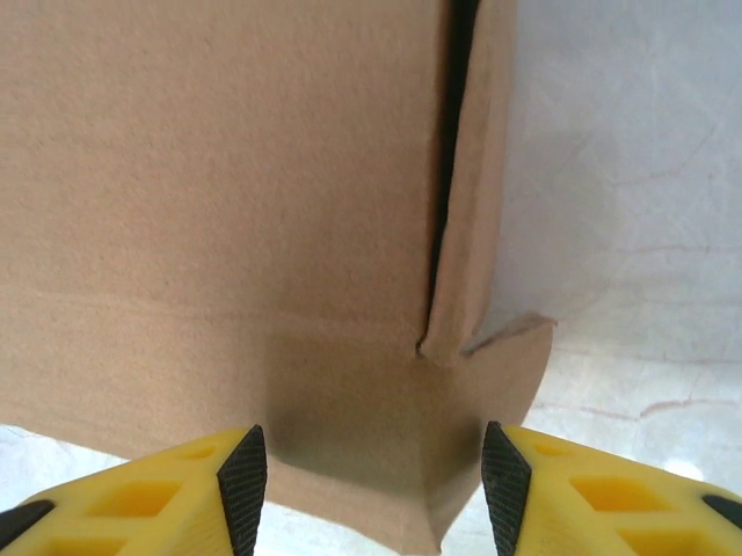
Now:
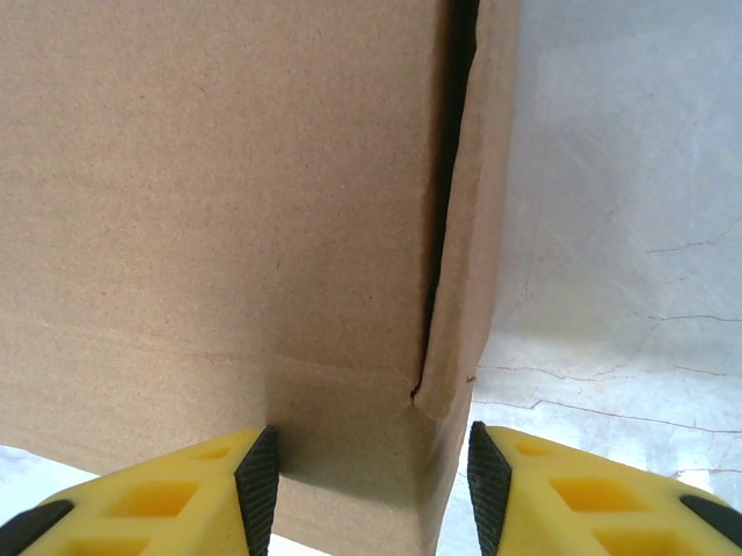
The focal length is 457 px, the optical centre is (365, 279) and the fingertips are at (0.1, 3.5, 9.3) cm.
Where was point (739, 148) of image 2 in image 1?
[695, 79]
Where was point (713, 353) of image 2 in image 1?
[681, 284]
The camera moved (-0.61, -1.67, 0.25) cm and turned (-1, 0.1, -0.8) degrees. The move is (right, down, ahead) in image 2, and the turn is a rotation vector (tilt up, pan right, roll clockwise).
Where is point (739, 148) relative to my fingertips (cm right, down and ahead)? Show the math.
Match in image 1: (695, 79)
Lens distortion: small
Corrected for the turn = (695, 79) rotated by (1, -0.1, 0.8) degrees = (699, 74)
Parallax in y = 74 − 148 = -74 px
Pixels from centre = 74 − 279 = -205 px
Depth = (focal length × move down − pixels from centre × move ahead) / parallax = (457 × (-1.67) − (-205) × 0.25) / (-74) = (-763.19 − (-51.25)) / (-74) = -711.94 / (-74) = 9.6 cm
Right of the camera = (x − centre x) × depth / focal length = (739 − 365) × 9.6 / 457 = 7.9 cm
Down from the camera = (y − centre y) × depth / focal length = (148 − 279) × 9.6 / 457 = -2.8 cm
From the fingertips = (right, down, depth) − fingertips = (7.9, -2.8, 9.6) − (0.1, 3.5, 9.3) = (7.8, -6.3, 0.3) cm
Between the fingers? no
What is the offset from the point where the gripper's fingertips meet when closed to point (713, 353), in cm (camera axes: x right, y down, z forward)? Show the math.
Match in image 1: (681, 284)
Lens distortion: small
Corrected for the turn = (681, 284) rotated by (1, -0.1, 0.8) degrees = (680, 280)
Parallax in y = 280 − 353 = -73 px
Pixels from centre = 280 − 279 = 1 px
Depth = (focal length × move down − pixels from centre × move ahead) / parallax = (457 × (-1.67) − 1 × 0.25) / (-73) = (-763.19 − 0.25) / (-73) = -763.44 / (-73) = 10.5 cm
Right of the camera = (x − centre x) × depth / focal length = (713 − 365) × 10.5 / 457 = 8.0 cm
Down from the camera = (y − centre y) × depth / focal length = (353 − 279) × 10.5 / 457 = 1.7 cm
From the fingertips = (right, down, depth) − fingertips = (8.0, 1.7, 10.5) − (0.1, 3.5, 9.3) = (7.9, -1.8, 1.2) cm
Between the fingers? no
